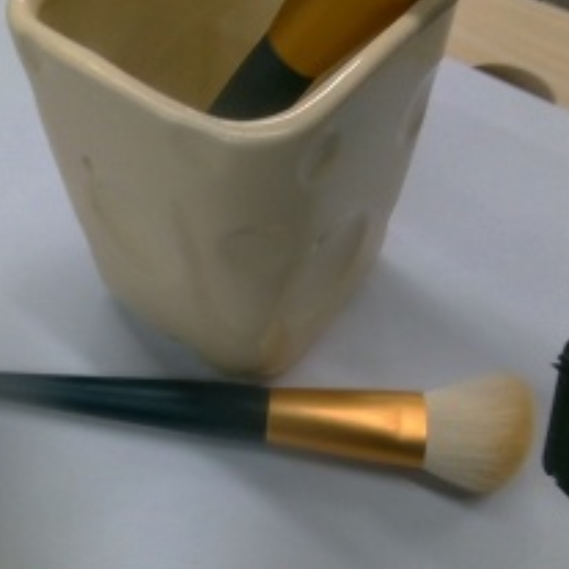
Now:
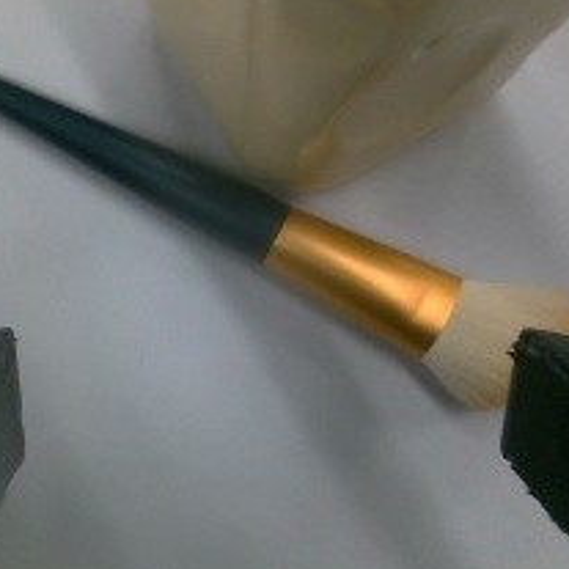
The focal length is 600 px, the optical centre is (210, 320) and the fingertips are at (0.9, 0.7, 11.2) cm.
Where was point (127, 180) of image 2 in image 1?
[131, 414]
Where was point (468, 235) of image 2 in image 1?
[411, 360]
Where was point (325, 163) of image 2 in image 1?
[282, 344]
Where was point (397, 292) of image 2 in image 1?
[377, 420]
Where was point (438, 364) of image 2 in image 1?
[437, 465]
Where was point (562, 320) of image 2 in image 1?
[511, 394]
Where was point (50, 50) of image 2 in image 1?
[39, 341]
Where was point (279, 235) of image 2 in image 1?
[268, 412]
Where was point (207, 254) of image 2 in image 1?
[213, 450]
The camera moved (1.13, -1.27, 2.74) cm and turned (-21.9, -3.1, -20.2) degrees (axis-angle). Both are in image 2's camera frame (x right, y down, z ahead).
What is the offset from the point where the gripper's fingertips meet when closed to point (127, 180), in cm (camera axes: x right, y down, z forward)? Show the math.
In image 1: (131, 414)
Lens distortion: small
With the camera's turn undone = (131, 414) rotated by (21.9, 3.1, 20.2) degrees = (175, 158)
Parallax in x = 175 - 127 = 48 px
Pixels from centre = 175 - 210 = -35 px
Depth = (focal length · move right - pixels from centre · move ahead) / parallax = (600 · 1.13 - (-35) · 2.74) / 48 = (678 - (-95.9)) / 48 = 773.9 / 48 = 16.1 cm
Right of the camera = (x - centre x) · depth / focal length = (127 - 210) · 16.1 / 600 = -2.2 cm
Down from the camera = (y - centre y) · depth / focal length = (180 - 320) · 16.1 / 600 = -3.8 cm
Offset = (right, down, depth) - fingertips = (-2.2, -3.8, 16.1) - (0.9, 0.7, 11.2) = (-3.1, -4.5, 4.9) cm
Between the fingers? no
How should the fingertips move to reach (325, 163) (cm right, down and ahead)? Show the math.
In image 1: (282, 344)
Lens distortion: small
With the camera's turn undone = (282, 344) rotated by (21.9, 3.1, 20.2) degrees = (348, 142)
Parallax in x = 348 - 325 = 23 px
Pixels from centre = 348 - 210 = 138 px
Depth = (focal length · move right - pixels from centre · move ahead) / parallax = (600 · 1.13 - 138 · 2.74) / 23 = (678 - 378.12) / 23 = 299.88 / 23 = 13.0 cm
Right of the camera = (x - centre x) · depth / focal length = (325 - 210) · 13.0 / 600 = 2.5 cm
Down from the camera = (y - centre y) · depth / focal length = (163 - 320) · 13.0 / 600 = -3.4 cm
Offset = (right, down, depth) - fingertips = (2.5, -3.4, 13.0) - (0.9, 0.7, 11.2) = (1.6, -4.1, 1.8) cm
Between the fingers? no
